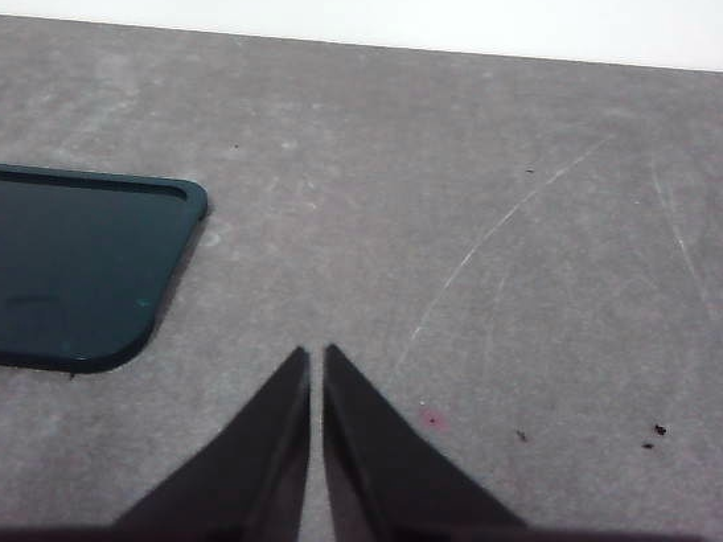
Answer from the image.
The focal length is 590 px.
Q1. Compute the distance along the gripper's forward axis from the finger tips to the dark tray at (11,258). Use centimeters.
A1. Estimated 19 cm.

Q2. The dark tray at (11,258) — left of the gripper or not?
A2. yes

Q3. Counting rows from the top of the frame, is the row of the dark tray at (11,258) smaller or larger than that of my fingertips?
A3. The row number is smaller for the dark tray at (11,258).

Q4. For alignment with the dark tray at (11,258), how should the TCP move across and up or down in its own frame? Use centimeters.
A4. Shift 17 cm to the left and 6 cm down.

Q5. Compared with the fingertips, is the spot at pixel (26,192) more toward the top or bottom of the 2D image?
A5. The spot at pixel (26,192) is nearer the top of the 2D image than the fingertips.

